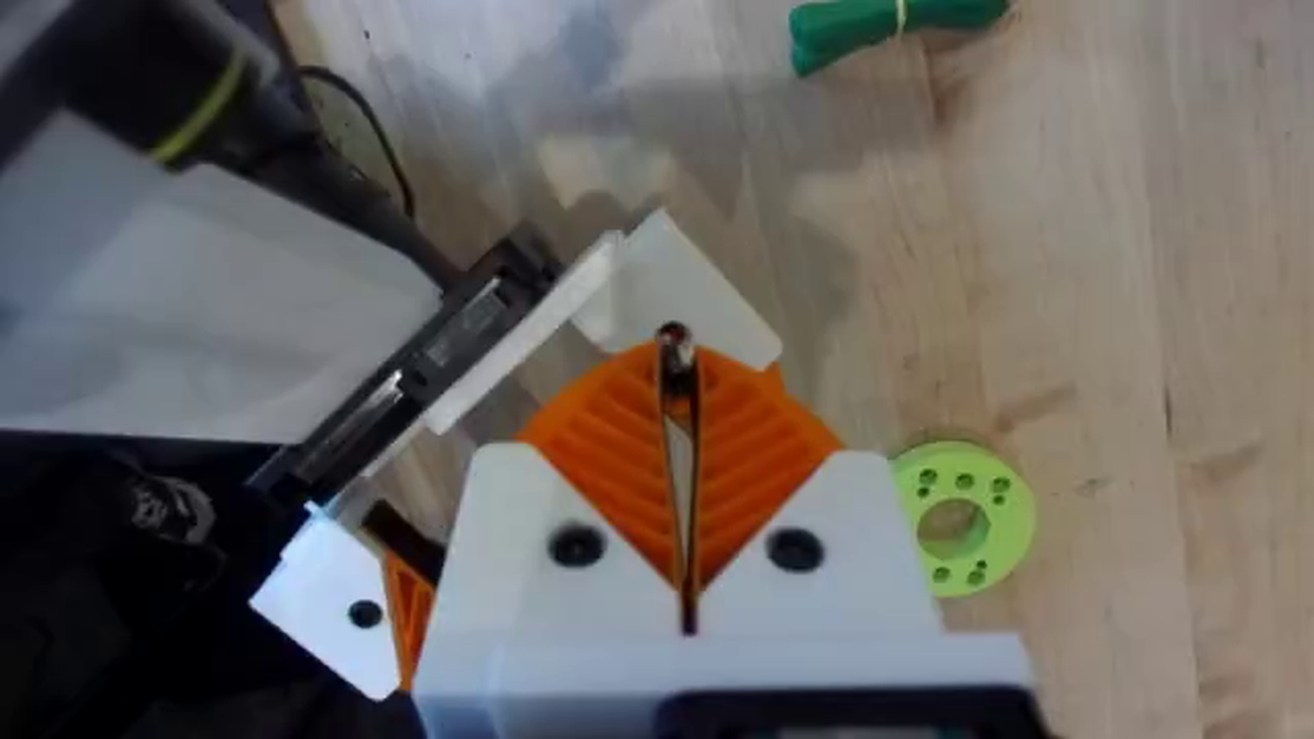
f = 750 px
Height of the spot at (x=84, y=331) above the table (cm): 27
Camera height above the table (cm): 39
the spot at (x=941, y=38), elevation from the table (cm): 0
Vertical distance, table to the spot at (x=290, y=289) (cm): 23
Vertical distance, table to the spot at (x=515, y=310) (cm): 19
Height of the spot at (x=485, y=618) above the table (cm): 32
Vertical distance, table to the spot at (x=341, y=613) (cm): 19
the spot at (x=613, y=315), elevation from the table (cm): 18
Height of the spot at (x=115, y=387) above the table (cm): 25
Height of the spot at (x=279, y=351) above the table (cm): 23
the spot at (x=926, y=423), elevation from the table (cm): 0
